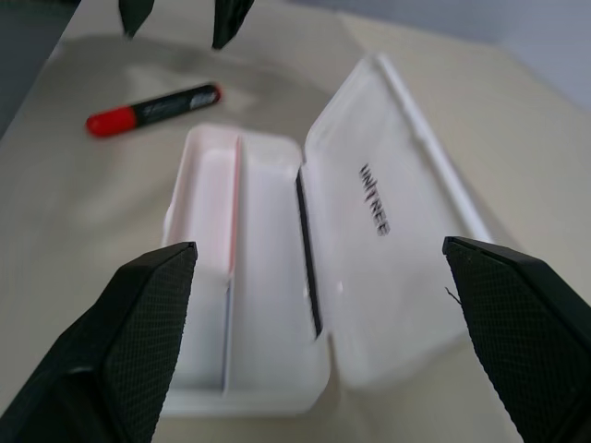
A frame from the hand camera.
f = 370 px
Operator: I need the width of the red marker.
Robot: Approximately 1.7 cm
